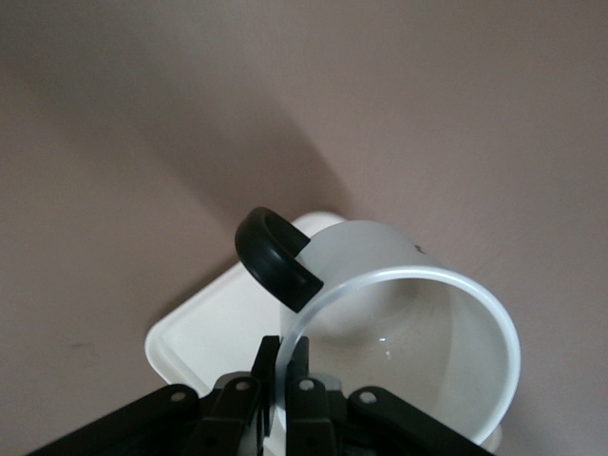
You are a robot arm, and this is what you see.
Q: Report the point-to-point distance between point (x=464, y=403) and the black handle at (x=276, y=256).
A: 0.112 meters.
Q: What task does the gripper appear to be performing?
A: Grasping a mug by its rim
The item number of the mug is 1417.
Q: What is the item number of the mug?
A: 1417
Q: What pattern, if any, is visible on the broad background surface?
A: Plain, with soft shadows
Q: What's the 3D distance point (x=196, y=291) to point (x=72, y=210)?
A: 0.121 meters.
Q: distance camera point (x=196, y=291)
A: 0.323 meters.
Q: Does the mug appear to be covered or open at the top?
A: The mug is open at the top, with its interior visible.
